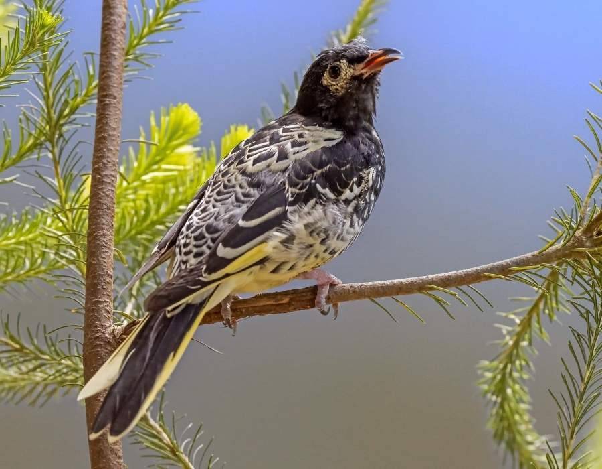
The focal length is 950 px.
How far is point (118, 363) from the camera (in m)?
0.346
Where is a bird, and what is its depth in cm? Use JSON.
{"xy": [259, 224], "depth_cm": 38.1}
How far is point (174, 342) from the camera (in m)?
0.350
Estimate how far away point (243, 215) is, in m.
0.388
